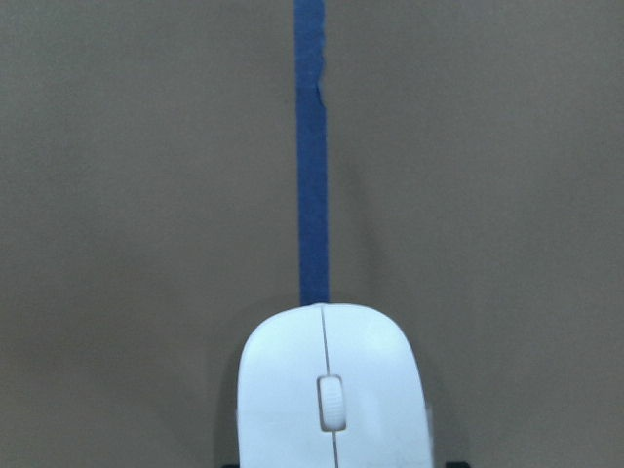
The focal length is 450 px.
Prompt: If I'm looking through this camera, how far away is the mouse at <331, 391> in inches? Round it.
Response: 5

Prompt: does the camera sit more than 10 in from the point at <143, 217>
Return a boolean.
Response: false

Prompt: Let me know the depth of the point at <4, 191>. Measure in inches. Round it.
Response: 6

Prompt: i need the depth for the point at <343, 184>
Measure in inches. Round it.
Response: 6

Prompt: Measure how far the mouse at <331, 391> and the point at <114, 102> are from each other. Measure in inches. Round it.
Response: 5

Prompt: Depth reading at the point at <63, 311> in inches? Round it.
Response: 6

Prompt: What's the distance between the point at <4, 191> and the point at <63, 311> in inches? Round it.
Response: 2

